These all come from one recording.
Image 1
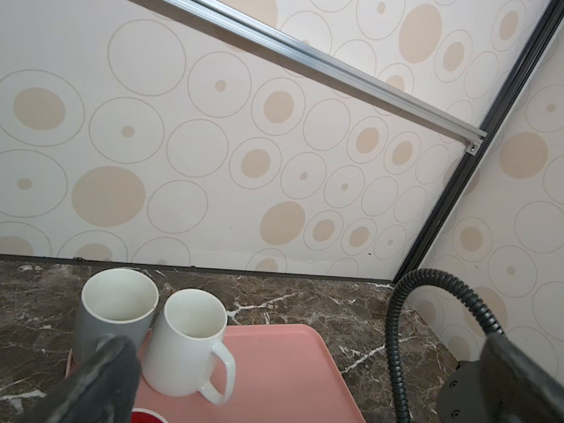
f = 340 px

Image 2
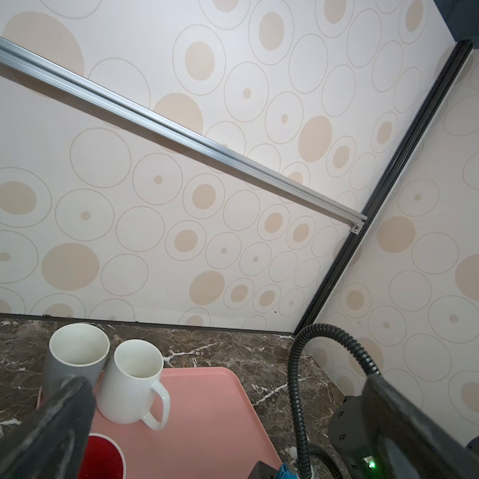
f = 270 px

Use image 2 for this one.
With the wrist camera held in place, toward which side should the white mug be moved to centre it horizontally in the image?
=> Right
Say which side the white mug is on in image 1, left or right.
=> Left
